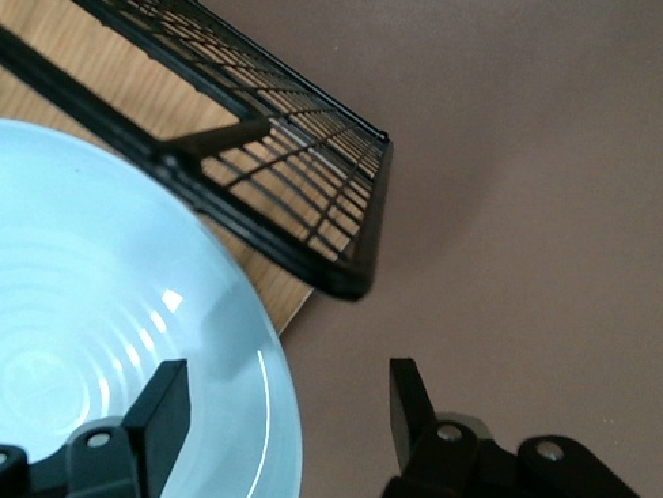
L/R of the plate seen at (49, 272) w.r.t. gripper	left
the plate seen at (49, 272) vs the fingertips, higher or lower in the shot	higher
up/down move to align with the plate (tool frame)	up by 3.3 centimeters
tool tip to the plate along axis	0.5 centimeters
